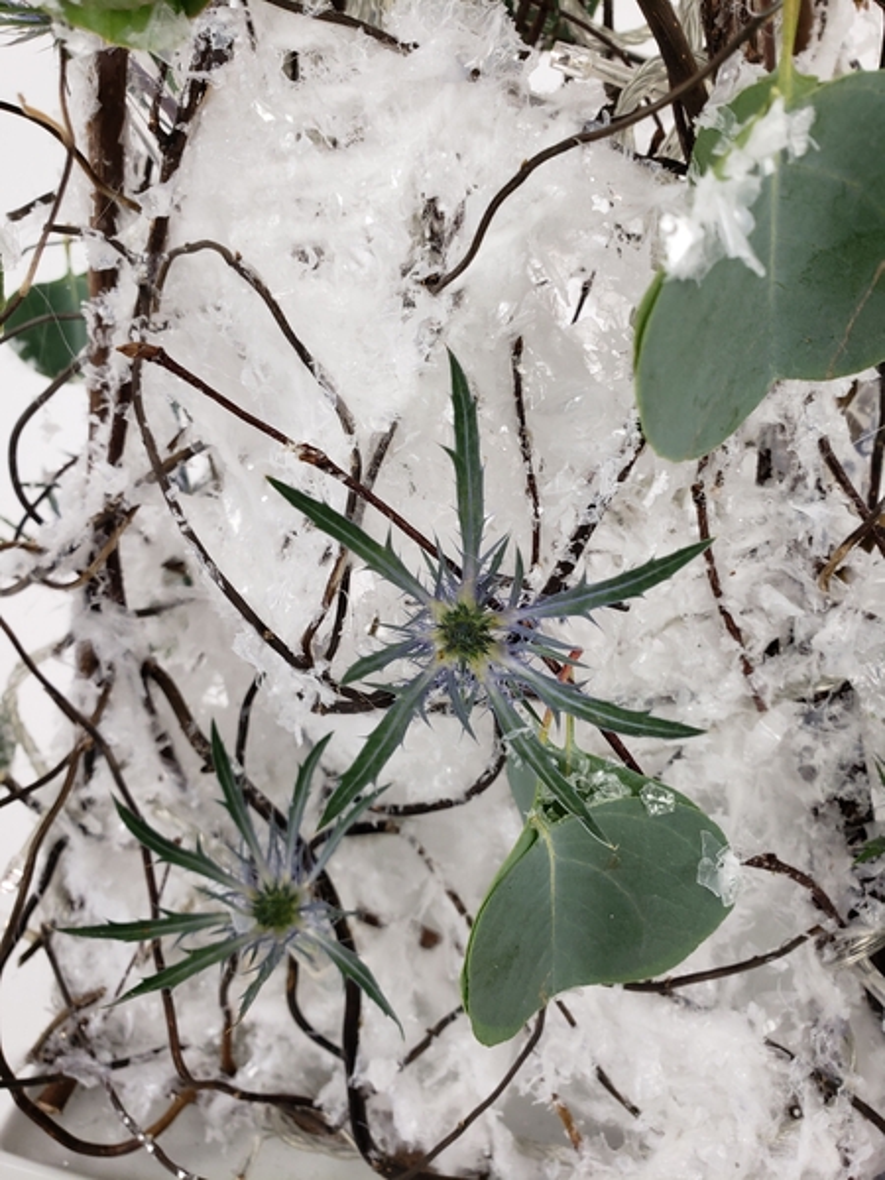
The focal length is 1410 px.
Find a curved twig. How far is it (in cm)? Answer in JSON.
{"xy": [276, 315], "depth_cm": 24.3}
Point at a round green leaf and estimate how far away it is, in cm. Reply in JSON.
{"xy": [590, 907], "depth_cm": 23.4}
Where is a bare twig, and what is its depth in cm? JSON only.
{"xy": [718, 585], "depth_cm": 25.9}
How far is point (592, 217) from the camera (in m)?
0.25
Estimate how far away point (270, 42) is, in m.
0.25
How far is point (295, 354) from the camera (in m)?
0.26
